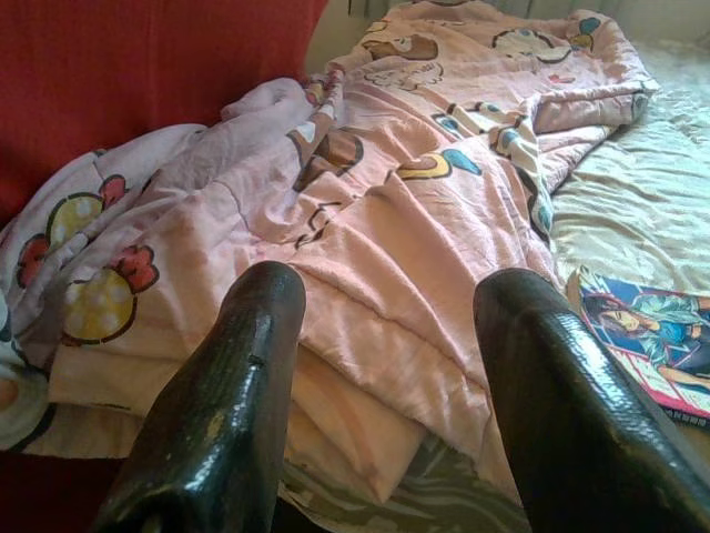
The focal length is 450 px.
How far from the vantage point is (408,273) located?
36.4 cm

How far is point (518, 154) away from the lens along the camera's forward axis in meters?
0.517

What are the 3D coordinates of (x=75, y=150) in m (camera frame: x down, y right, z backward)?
(-0.112, -0.262, -0.418)

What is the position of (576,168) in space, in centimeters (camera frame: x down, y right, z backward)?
(-14.7, 31.7, -64.3)

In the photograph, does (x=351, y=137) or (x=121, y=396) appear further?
(x=351, y=137)

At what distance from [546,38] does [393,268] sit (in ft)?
3.340

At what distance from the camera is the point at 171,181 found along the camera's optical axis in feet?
1.404

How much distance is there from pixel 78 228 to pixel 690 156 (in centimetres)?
87.5

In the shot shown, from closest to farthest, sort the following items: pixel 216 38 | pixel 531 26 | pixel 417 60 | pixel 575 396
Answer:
pixel 575 396 → pixel 216 38 → pixel 417 60 → pixel 531 26

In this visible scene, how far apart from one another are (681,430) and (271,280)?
0.382 meters

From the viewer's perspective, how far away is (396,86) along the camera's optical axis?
780 mm

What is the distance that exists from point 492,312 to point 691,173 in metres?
0.778

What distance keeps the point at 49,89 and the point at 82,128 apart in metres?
0.062

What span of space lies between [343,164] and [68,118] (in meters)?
0.284

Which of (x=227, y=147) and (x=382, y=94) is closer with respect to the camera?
(x=227, y=147)

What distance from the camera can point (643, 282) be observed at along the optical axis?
46.5 centimetres

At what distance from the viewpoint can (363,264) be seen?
364 millimetres

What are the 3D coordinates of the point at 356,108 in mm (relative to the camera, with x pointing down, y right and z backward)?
(-248, 1, -689)

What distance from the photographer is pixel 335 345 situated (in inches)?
12.94

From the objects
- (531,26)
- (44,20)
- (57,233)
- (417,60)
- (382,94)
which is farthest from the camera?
(531,26)

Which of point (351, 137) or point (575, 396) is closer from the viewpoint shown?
point (575, 396)

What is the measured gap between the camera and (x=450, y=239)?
386 millimetres

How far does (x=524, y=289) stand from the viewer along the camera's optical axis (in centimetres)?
8.7
